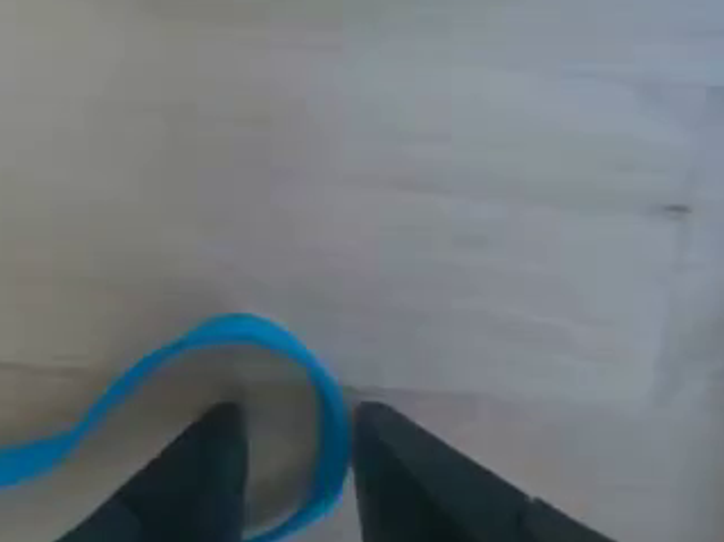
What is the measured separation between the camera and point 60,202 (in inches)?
3.56

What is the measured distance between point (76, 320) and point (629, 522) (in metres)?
0.09

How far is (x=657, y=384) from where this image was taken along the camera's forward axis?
0.12 m

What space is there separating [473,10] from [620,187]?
0.03 m

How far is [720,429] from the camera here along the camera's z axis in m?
0.12

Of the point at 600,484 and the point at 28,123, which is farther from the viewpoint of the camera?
the point at 600,484

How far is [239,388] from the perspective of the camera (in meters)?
0.10

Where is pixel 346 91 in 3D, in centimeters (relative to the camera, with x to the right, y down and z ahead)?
(-0.2, -2.3, 9.8)

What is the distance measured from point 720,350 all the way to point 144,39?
92 millimetres

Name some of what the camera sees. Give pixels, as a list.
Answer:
- blue rubber band [114, 459]

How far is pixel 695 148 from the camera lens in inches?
4.38

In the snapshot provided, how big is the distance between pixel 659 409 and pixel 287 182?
6.5 centimetres

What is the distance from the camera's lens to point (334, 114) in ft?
0.32

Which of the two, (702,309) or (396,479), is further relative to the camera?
(702,309)

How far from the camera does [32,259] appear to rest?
0.09 metres

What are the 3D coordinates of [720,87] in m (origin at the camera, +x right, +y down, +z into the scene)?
(0.047, -0.024, 0.111)

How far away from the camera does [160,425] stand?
0.319ft
